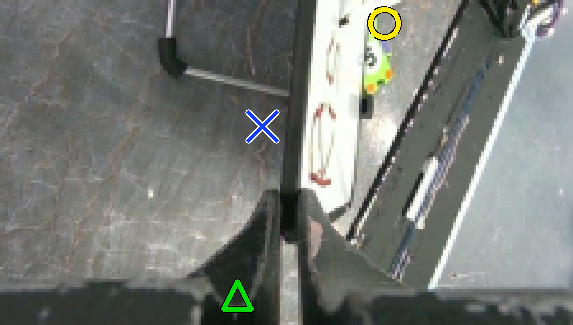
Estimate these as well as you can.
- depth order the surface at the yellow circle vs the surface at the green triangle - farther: the surface at the yellow circle
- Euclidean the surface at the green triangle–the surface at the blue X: 255 mm
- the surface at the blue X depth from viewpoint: 321 mm
